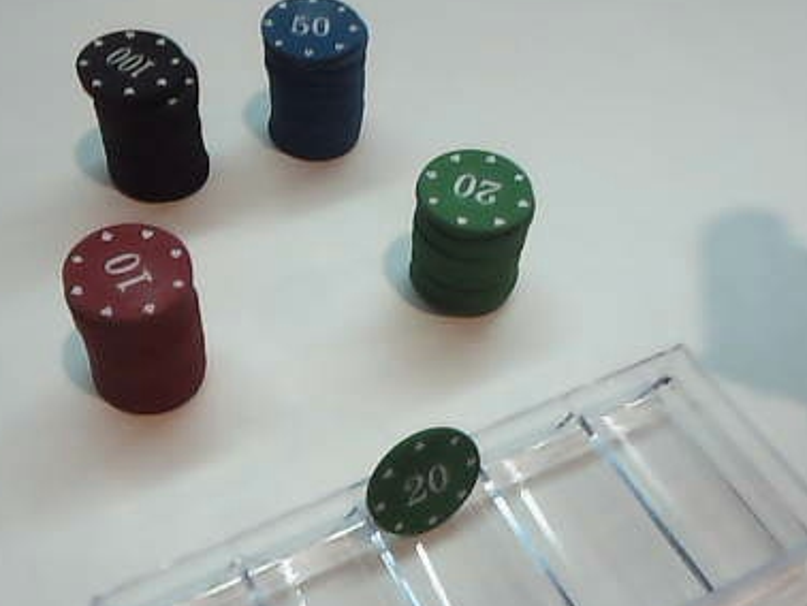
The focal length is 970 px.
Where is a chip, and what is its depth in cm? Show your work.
Pixel: (425, 476)
Endpoints: (378, 525), (467, 436)
Size in pixels = √((467 - 378)² + (525 - 436)²) = 126 px
Real size ≈ 3.7 cm
Distance from the camera = focal length × real size / size in pixels = 970 × 3.7 / 126 = 28.5 cm
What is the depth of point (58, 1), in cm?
45.5
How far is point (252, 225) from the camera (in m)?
0.38
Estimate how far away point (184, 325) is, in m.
0.30
